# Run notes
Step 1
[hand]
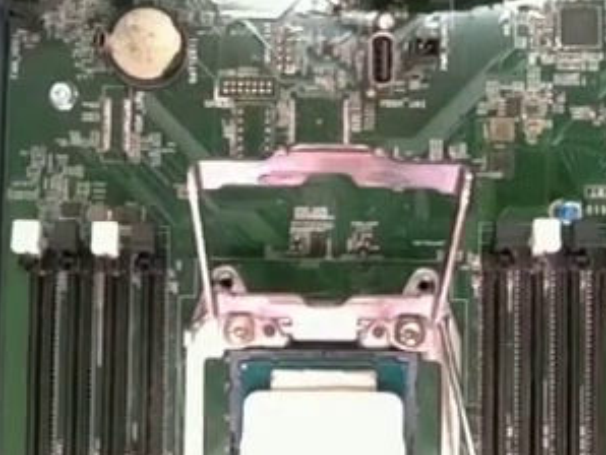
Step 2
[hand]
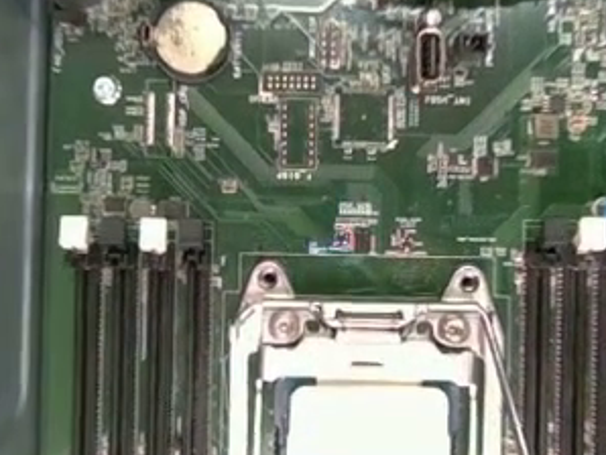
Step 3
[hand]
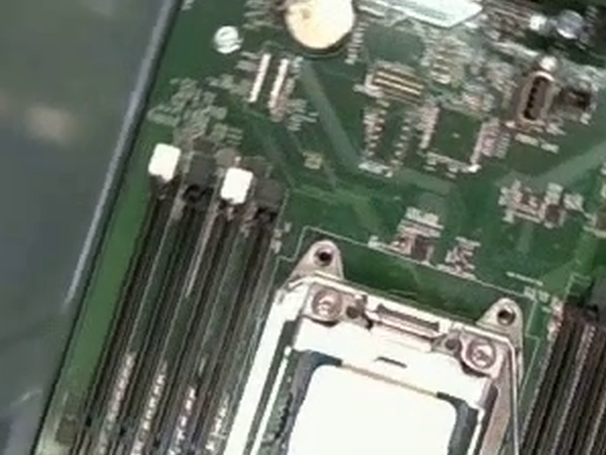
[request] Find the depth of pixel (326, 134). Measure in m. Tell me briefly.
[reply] The depth of pixel (326, 134) is 0.236 metres.
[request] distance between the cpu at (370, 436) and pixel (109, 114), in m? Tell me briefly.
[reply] From the cpu at (370, 436) to pixel (109, 114) it is 0.114 metres.
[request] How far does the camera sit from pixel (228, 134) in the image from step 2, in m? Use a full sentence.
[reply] The distance from the camera to pixel (228, 134) in the image from step 2 is 0.226 metres.
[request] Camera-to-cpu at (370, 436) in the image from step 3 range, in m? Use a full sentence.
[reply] The camera sees the cpu at (370, 436) in the image from step 3 at a depth of 0.229 metres.
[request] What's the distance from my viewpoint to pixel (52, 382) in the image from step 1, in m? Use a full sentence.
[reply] Looking through the camera, pixel (52, 382) in the image from step 1 is about 0.223 metres away.
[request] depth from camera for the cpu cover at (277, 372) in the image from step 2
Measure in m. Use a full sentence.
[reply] The cpu cover at (277, 372) in the image from step 2 appears at a camera distance of 0.219 metres.
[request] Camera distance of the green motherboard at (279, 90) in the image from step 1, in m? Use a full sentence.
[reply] The green motherboard at (279, 90) in the image from step 1 is at a depth of 0.227 metres.
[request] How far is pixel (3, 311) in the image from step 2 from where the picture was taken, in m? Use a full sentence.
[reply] The distance from the camera to pixel (3, 311) in the image from step 2 is 0.205 metres.
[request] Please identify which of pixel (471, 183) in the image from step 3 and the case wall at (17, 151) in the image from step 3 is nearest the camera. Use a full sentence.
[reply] Comparing pixel (471, 183) in the image from step 3 and the case wall at (17, 151) in the image from step 3, the smaller distance from the camera belongs to the case wall at (17, 151) in the image from step 3.
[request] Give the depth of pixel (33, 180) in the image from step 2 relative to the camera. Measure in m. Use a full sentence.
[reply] The z-distance from the camera to pixel (33, 180) in the image from step 2 is 0.220 metres.
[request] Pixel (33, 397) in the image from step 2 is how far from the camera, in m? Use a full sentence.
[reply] The depth of pixel (33, 397) in the image from step 2 is 0.224 metres.
